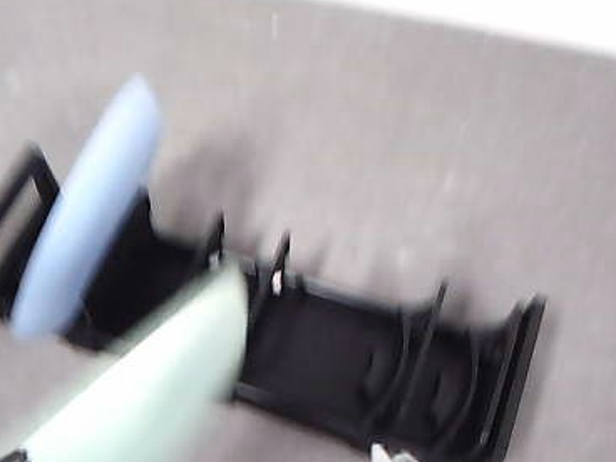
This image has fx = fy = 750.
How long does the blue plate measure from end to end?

approx. 17.8 centimeters

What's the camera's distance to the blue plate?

approx. 45.2 centimeters

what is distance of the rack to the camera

approx. 55.4 centimeters

